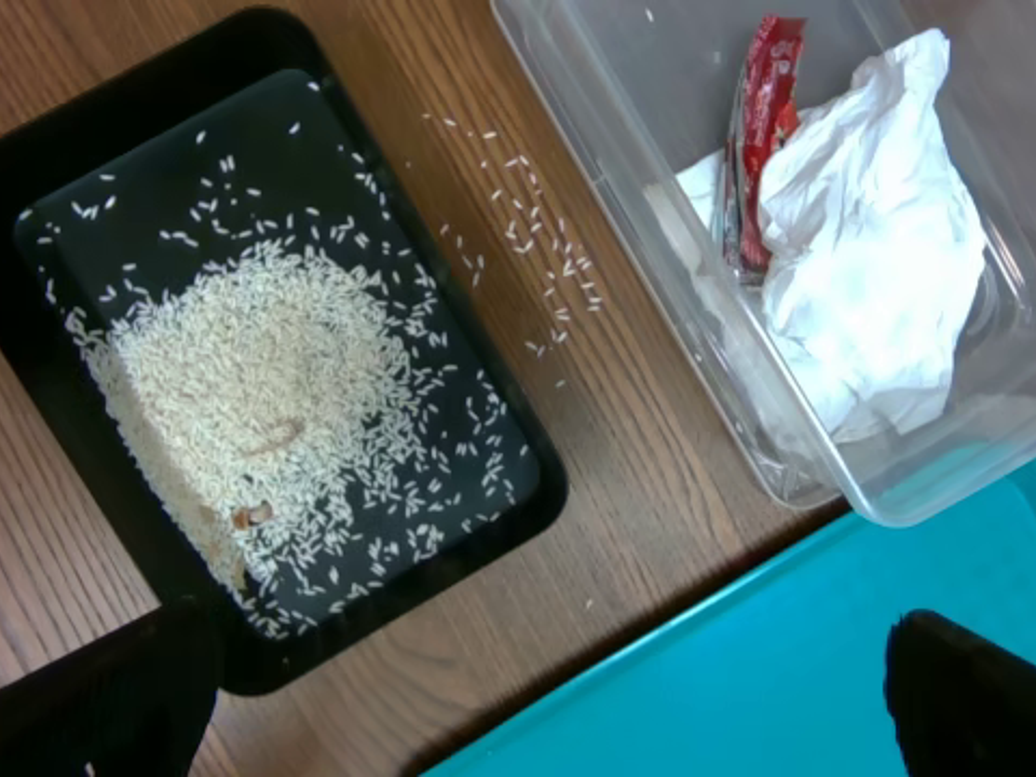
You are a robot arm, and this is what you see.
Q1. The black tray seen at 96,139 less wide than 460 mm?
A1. Yes

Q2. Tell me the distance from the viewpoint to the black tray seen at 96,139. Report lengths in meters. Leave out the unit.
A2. 0.330

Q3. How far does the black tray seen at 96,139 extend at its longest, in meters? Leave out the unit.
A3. 0.287

